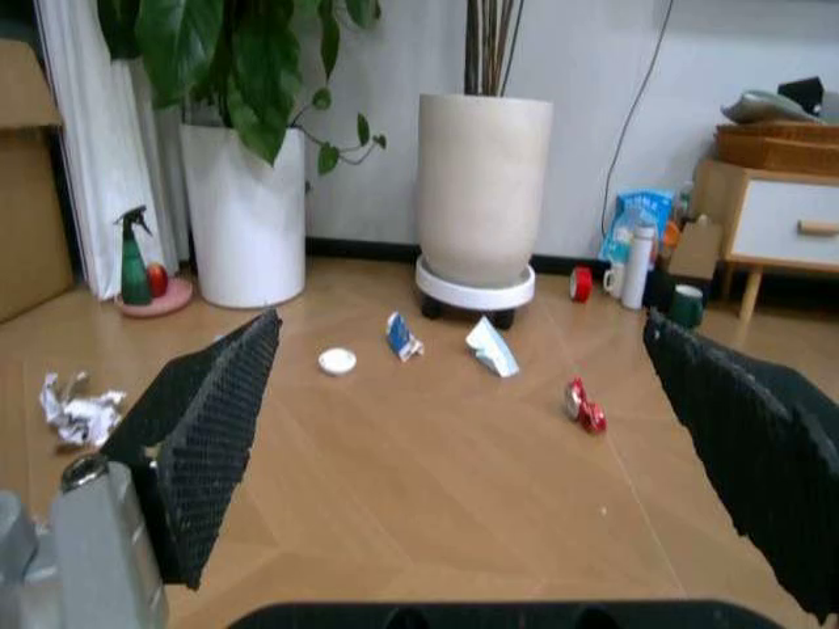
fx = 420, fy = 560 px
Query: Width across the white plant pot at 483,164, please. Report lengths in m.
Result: 0.37 m
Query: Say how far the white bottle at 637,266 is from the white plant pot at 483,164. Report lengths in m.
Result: 0.69 m
